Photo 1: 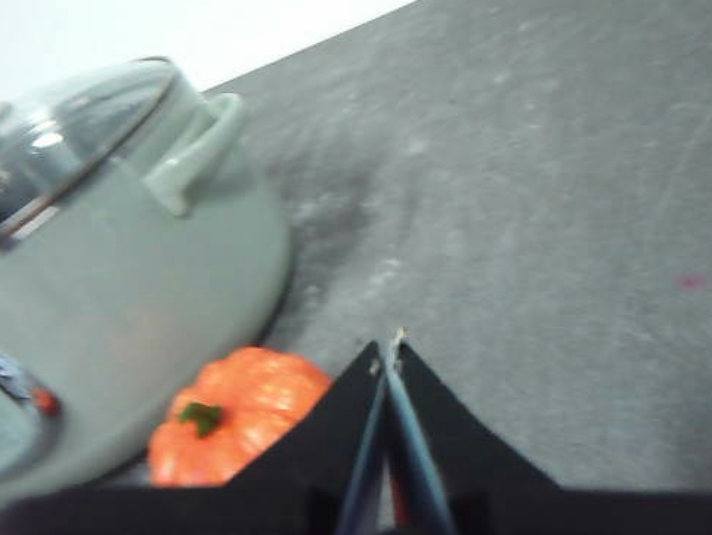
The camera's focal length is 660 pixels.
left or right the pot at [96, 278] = left
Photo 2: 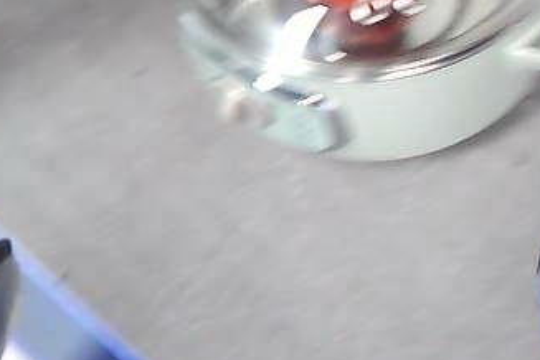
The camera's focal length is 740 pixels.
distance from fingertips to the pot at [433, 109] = 0.295m
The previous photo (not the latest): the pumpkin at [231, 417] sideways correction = 0.061m to the left
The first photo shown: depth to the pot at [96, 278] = 0.295m
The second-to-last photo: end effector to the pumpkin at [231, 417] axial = 0.102m
